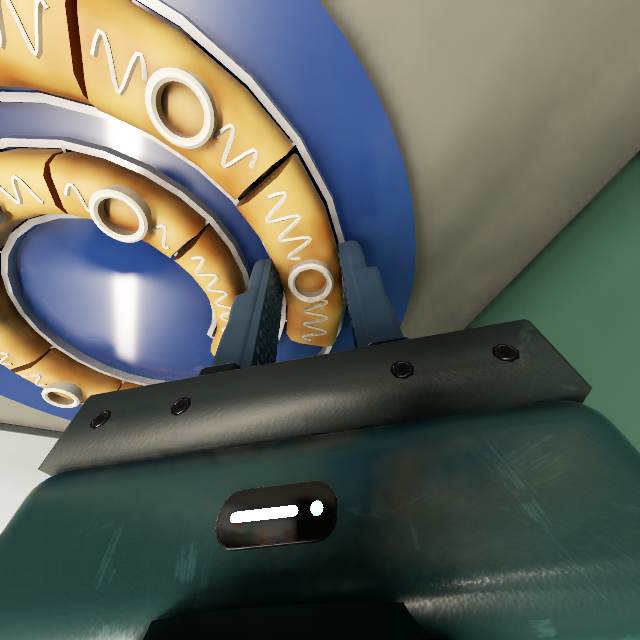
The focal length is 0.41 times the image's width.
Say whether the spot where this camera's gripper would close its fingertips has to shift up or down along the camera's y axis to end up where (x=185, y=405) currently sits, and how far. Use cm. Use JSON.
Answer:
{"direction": "down", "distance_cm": 4.7}

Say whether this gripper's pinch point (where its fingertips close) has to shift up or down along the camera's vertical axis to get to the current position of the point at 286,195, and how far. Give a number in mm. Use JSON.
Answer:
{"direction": "up", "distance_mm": 22}

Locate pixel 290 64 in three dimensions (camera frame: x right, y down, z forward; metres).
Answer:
(-0.011, -0.097, 0.108)

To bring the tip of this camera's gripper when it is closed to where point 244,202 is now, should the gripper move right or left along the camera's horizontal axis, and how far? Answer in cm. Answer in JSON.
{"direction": "left", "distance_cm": 2.6}

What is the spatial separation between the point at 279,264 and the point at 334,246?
28 millimetres

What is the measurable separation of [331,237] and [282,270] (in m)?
0.03

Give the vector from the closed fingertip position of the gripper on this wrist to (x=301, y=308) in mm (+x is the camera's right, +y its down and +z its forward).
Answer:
(-4, 22, 2)

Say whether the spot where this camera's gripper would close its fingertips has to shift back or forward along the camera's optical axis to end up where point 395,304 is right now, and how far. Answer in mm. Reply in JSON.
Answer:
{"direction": "forward", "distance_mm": 32}

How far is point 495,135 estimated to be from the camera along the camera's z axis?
133 millimetres

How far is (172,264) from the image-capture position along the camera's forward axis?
159 mm

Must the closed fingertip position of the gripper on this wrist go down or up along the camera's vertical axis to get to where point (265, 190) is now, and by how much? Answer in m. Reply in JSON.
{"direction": "up", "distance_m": 0.024}

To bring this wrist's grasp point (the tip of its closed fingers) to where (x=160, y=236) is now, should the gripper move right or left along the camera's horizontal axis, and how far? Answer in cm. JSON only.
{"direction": "left", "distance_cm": 6.6}

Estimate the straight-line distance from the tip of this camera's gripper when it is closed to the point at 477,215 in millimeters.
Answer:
97

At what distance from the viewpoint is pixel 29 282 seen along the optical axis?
0.536ft

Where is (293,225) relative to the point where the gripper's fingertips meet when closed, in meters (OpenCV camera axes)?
(-0.006, -0.013, -0.027)

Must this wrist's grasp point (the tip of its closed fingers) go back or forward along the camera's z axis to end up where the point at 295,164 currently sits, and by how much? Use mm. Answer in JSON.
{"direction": "back", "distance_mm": 36}

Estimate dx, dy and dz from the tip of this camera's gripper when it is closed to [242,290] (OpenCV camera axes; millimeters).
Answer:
(-38, 11, 9)

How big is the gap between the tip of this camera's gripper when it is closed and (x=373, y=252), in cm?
3.8

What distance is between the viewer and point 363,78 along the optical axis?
11.1 cm

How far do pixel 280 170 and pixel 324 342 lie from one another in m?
0.09
